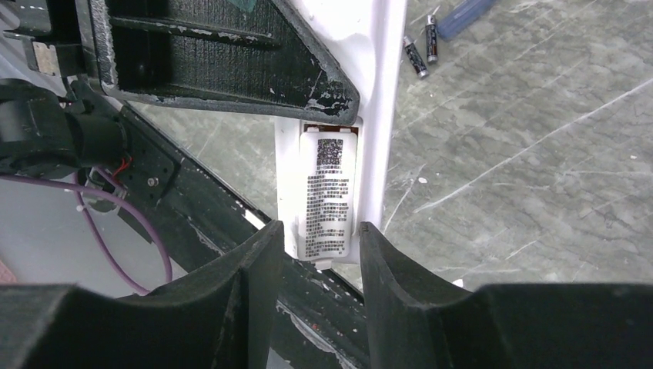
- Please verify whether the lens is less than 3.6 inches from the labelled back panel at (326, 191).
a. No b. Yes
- a
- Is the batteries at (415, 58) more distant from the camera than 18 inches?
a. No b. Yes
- a
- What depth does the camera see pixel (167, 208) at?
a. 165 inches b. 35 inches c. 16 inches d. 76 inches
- c
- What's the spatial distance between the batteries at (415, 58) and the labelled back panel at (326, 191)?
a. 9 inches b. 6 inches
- a
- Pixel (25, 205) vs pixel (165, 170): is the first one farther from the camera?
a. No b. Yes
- b
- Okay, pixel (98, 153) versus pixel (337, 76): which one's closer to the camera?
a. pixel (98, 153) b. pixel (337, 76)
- b
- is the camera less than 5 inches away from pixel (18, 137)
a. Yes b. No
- b
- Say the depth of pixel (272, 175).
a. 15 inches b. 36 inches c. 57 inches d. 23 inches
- a
